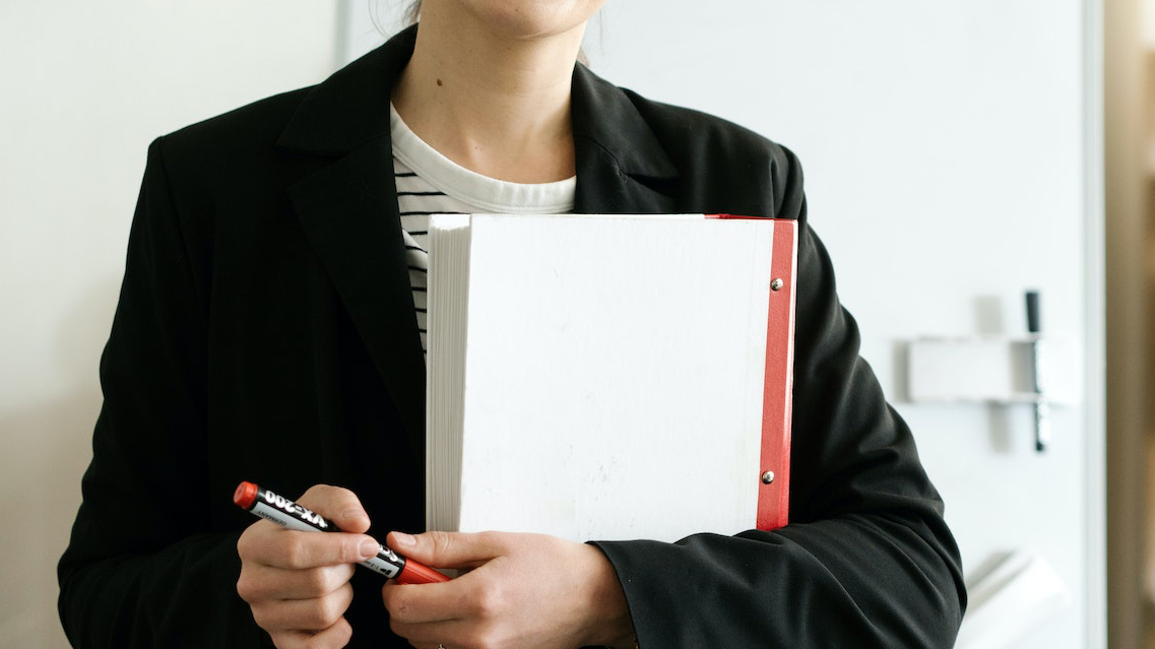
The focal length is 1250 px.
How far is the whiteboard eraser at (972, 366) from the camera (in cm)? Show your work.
Endpoints: (906, 369), (1033, 370)
True size ≈ 15.8 cm
Size in pixels = sqrt((1033 - 906)^2 + (370 - 369)^2) = 127 px
Distance = focal length * true size / size in pixels = 1250 * 15.8 / 127 = 155.5 cm
